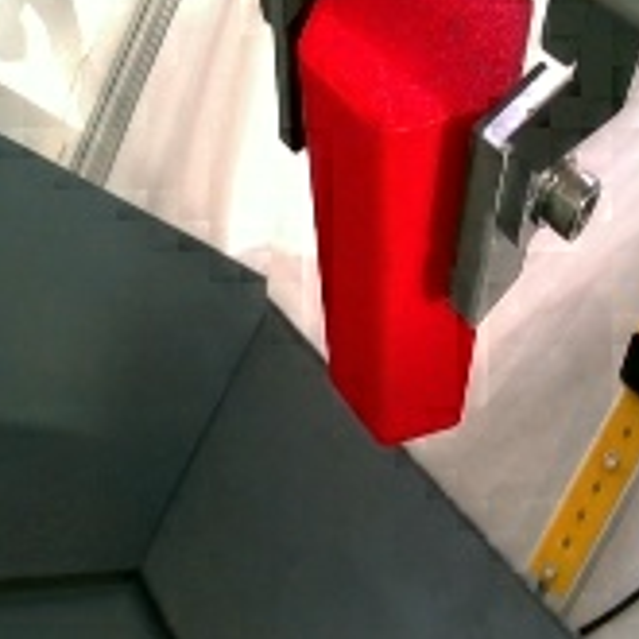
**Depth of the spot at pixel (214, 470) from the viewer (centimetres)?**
48.3 centimetres

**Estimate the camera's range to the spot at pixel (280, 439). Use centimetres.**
49.8 centimetres

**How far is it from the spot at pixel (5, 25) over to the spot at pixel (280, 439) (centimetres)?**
64.4 centimetres

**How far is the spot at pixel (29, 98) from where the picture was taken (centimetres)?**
89.2 centimetres

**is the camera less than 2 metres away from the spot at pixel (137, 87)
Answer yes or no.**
yes

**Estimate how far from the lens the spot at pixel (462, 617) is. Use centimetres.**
40.8 centimetres

